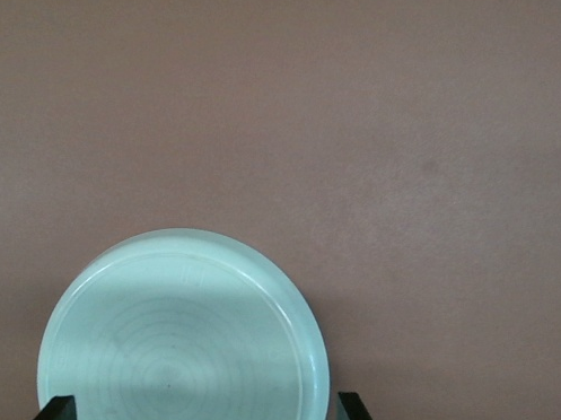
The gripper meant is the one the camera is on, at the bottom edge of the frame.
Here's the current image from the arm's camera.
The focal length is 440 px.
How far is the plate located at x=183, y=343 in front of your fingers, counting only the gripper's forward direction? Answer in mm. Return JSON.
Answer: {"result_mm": 81}
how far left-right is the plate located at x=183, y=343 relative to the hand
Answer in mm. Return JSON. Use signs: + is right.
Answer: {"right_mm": -19}
